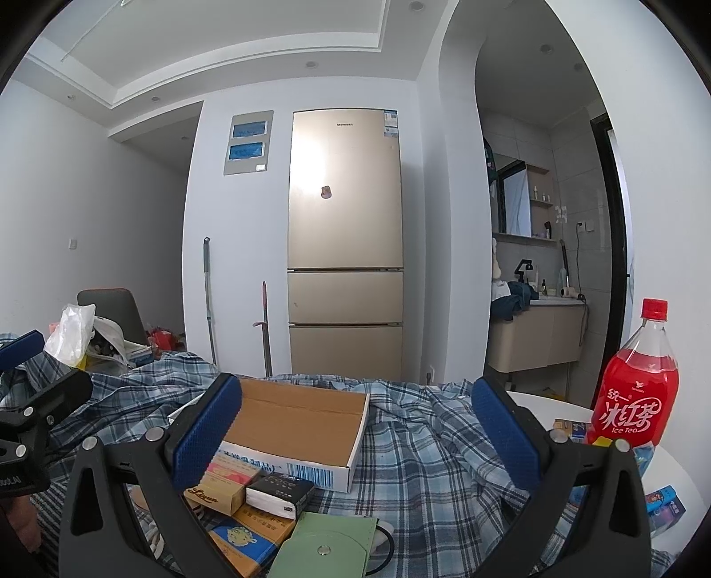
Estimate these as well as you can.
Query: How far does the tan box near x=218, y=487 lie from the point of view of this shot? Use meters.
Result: 0.17
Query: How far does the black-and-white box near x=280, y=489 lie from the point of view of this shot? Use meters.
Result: 0.20
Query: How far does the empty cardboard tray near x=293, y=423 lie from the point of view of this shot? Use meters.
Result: 0.38
